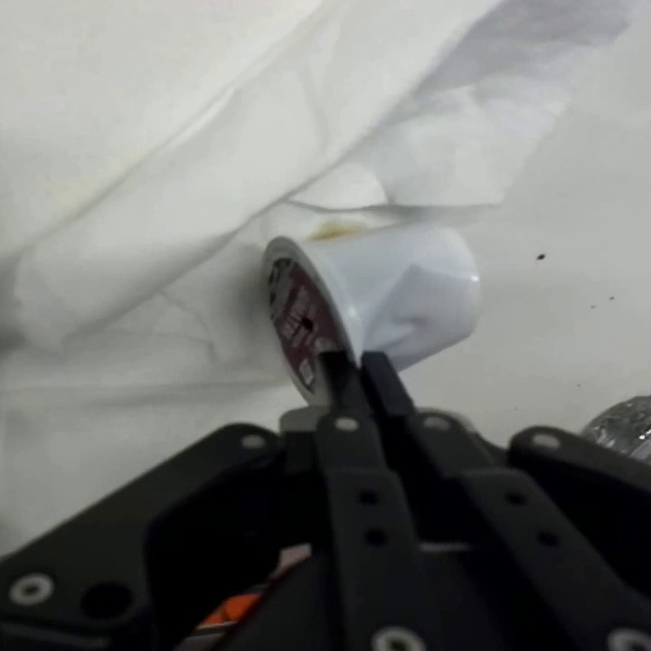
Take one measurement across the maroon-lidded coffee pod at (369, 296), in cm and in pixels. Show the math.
True size ~ 6.0 cm
Edge pixels: (274, 330), (474, 259)
Size in the image = sqrt((474 - 274)**2 + (330 - 259)**2) = 212 px
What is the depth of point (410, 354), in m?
0.170
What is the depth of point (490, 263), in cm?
21.9
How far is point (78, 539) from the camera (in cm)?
9.4
